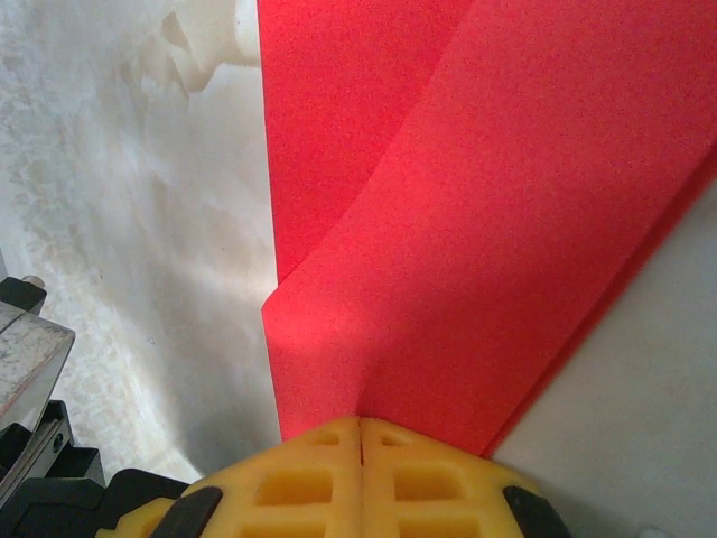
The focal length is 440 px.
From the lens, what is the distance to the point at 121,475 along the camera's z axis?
0.124 metres

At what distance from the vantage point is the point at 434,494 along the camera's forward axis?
2.86 inches

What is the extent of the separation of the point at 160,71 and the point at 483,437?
12.2cm

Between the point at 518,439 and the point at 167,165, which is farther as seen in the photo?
the point at 167,165

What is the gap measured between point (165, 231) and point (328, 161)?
0.087m

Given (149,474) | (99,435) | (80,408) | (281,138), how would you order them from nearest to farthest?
1. (281,138)
2. (149,474)
3. (99,435)
4. (80,408)

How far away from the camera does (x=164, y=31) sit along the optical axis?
11.5 cm

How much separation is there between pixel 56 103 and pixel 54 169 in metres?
0.044

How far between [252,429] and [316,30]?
110mm

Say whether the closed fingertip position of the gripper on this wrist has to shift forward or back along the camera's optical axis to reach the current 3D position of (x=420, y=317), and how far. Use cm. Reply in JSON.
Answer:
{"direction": "back", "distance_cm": 1.9}

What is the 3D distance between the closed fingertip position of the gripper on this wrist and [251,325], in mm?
44

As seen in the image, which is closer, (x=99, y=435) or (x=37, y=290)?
(x=37, y=290)

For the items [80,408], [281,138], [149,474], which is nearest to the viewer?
[281,138]

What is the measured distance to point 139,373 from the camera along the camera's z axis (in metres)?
0.207

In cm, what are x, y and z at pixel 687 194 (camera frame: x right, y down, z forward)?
(3.4, -0.8, 4.6)

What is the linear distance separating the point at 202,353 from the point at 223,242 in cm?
4.8

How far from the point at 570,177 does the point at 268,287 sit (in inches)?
2.93

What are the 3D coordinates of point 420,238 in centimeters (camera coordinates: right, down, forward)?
(1.0, -0.6, 7.0)

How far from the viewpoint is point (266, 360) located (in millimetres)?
117

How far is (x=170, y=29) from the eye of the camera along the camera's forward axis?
0.367ft

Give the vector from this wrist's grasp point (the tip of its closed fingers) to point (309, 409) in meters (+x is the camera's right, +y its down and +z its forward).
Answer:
(-0.012, -0.003, 0.011)

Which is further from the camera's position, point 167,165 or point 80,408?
point 80,408

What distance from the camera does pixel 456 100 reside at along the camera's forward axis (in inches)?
2.39

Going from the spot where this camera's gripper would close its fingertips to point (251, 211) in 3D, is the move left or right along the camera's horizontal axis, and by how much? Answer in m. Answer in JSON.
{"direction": "left", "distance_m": 0.026}

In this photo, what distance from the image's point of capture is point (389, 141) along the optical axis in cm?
7.0

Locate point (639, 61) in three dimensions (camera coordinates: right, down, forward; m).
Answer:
(0.029, -0.022, 0.045)

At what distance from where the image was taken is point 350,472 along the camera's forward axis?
0.068 m
